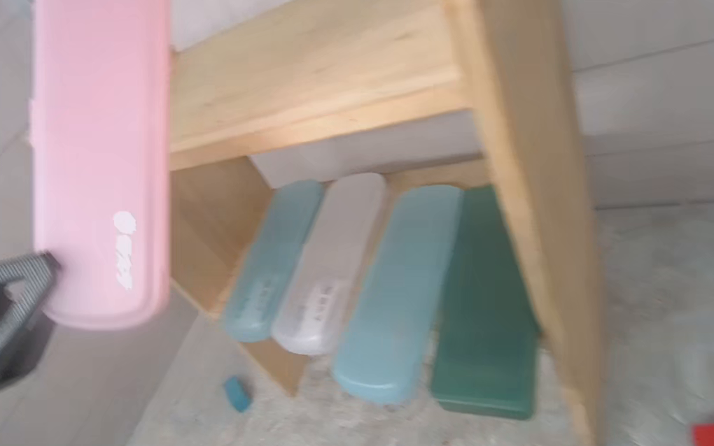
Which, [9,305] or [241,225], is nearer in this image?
[9,305]

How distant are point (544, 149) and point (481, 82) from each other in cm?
11.3

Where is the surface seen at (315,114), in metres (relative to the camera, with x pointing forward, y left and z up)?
(0.279, 0.027, 0.059)

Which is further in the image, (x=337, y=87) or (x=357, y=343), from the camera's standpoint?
(x=357, y=343)

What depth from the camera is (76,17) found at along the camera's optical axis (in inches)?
9.72

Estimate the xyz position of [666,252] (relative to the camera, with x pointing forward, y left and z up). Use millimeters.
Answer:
(602, -353, -33)

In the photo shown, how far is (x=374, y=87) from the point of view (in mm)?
268

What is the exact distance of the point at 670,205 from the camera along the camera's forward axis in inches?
25.37

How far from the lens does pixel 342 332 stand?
17.14 inches

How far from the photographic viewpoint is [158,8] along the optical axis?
0.846ft

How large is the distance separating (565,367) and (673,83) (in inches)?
13.56

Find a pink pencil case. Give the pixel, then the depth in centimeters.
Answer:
(101, 121), 24.6 centimeters

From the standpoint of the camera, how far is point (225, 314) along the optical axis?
19.77 inches

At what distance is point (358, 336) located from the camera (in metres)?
0.40

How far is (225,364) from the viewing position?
2.588 ft

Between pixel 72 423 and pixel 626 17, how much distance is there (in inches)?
38.90

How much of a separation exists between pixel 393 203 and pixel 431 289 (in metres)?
0.14

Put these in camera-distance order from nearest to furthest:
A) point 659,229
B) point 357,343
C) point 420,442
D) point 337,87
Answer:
point 337,87, point 357,343, point 420,442, point 659,229
